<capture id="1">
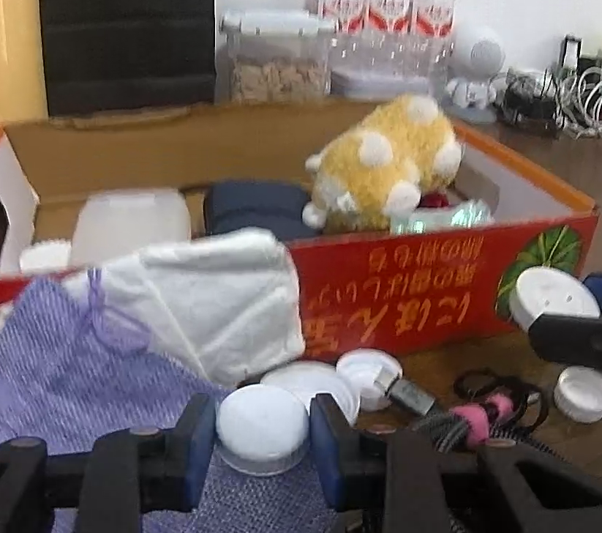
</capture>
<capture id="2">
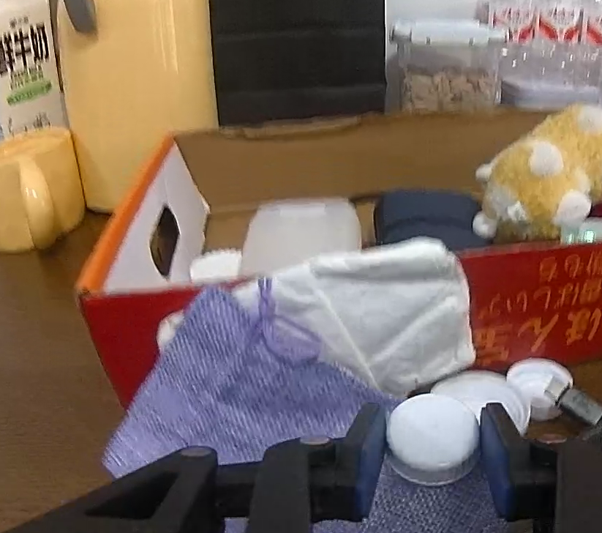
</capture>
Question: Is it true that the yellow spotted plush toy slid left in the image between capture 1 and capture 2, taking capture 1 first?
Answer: No.

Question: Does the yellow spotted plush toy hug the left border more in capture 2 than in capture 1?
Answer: No.

